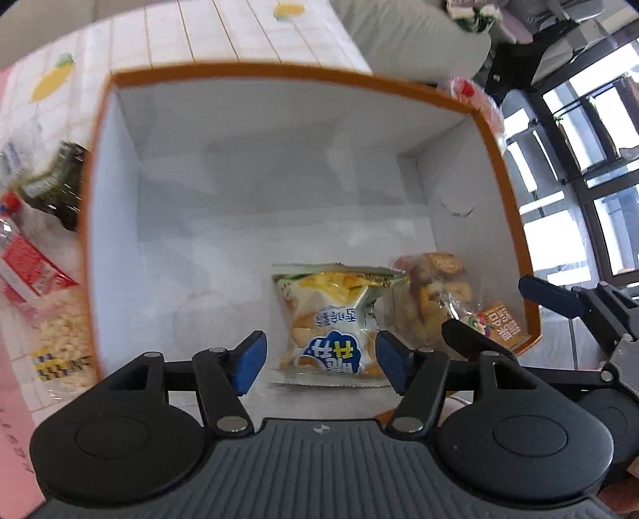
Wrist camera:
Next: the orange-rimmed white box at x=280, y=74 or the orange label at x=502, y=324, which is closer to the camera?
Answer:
The orange-rimmed white box is in front.
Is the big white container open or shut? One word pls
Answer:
Open
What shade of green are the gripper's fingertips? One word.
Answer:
Blue
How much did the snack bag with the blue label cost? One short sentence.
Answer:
I can't tell its price from the photo.
